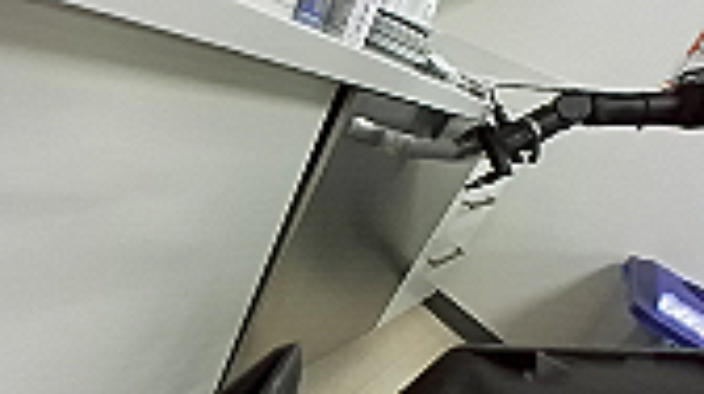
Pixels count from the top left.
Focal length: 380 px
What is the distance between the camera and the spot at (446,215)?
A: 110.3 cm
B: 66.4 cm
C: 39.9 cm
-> A
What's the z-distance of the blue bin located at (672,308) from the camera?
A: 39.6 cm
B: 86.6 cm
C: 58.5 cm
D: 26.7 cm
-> B
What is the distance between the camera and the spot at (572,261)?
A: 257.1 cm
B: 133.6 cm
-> B
